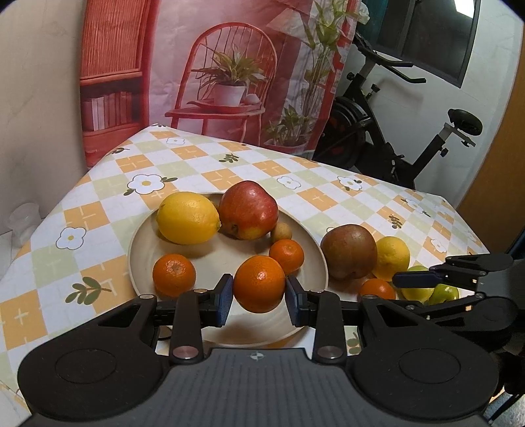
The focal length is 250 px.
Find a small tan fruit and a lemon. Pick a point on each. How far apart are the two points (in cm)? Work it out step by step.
Small tan fruit: at (281, 231), depth: about 26.8 cm
Lemon: at (188, 217), depth: about 22.0 cm
Offset across the image: about 9.1 cm
Depth offset = 26.8 - 22.0 = 4.8 cm
Total distance = sqrt(offset across the image^2 + depth offset^2) = sqrt(9.1^2 + 4.8^2) = 10.3 cm
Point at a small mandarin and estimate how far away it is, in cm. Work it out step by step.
Location: (286, 251)
Edge pixels: (276, 241), (300, 268)
Apparent span = sqrt((300 - 276)^2 + (268 - 241)^2) = 36 px
Actual span: about 3.6 cm
Distance from the camera = focal length * actual span / apparent span = 250 * 3.6 / 36 = 25.0 cm
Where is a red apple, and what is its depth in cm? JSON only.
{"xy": [248, 209], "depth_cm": 24.4}
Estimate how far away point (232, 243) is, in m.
0.265
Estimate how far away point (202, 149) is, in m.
0.450
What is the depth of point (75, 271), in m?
0.190
